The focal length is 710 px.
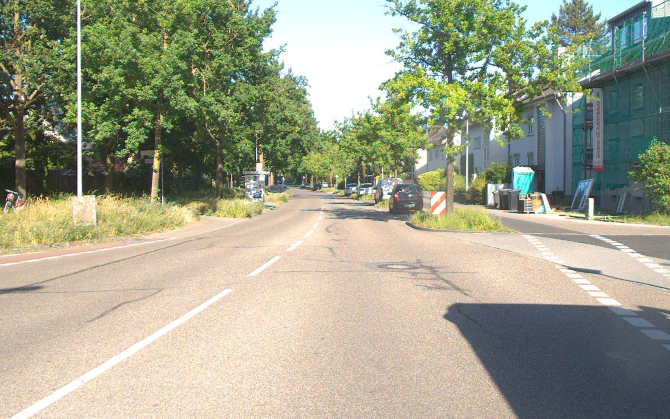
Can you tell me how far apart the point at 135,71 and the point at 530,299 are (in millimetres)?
20279

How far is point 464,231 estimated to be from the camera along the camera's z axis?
877 inches

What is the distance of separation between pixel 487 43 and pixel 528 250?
9.66 m

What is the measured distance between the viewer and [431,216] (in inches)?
983

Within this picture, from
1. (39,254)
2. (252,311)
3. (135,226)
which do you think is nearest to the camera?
(252,311)

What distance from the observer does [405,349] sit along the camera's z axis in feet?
22.1

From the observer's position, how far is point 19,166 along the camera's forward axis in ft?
111

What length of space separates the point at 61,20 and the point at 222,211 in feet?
35.4

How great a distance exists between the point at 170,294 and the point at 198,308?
59.0 inches

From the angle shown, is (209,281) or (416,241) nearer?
(209,281)

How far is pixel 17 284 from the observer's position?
1144 centimetres

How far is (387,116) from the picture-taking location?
156 ft

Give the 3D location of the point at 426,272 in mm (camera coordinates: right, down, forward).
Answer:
(1599, 1050, 12352)

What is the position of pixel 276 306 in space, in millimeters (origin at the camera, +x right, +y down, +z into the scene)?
(-731, 1154, 8913)

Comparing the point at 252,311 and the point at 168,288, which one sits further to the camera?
the point at 168,288

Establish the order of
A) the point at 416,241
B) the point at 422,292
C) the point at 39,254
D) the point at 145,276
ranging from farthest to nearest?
the point at 416,241
the point at 39,254
the point at 145,276
the point at 422,292

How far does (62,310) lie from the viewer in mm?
8968

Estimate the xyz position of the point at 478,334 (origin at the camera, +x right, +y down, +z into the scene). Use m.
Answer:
(1.50, 1.24, 7.41)

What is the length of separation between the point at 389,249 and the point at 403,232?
5939mm

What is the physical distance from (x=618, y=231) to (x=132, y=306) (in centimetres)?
1585

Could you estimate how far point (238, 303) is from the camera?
9069 millimetres

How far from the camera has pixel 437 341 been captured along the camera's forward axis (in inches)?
278

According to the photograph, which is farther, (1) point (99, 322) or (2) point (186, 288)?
(2) point (186, 288)
